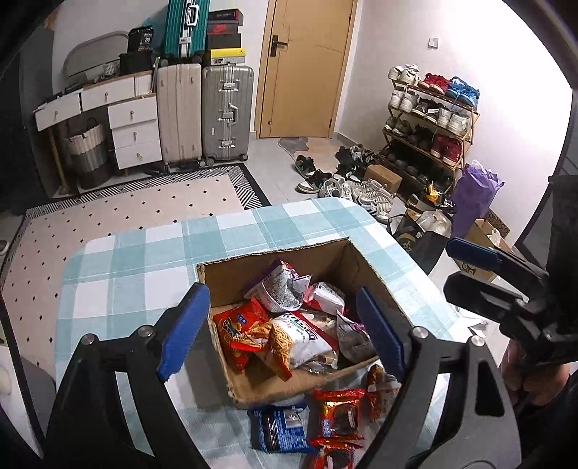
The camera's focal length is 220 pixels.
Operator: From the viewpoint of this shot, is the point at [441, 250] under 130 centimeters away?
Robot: yep
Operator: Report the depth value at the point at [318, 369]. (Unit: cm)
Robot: 23.3
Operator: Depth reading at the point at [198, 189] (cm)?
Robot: 129.4
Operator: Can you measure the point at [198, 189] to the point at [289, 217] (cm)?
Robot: 100.1
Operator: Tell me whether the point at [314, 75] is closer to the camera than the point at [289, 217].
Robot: nope
